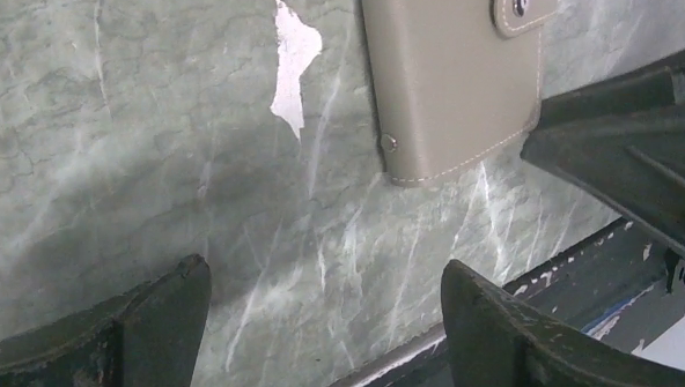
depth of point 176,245 It's roughly 146 mm from the lens.
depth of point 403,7 It's roughly 148 mm from the lens.
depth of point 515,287 It's roughly 254 mm from the lens.
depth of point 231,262 It's roughly 158 mm from the lens.
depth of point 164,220 It's roughly 142 mm from the lens.
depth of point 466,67 It's roughly 167 mm from the lens.
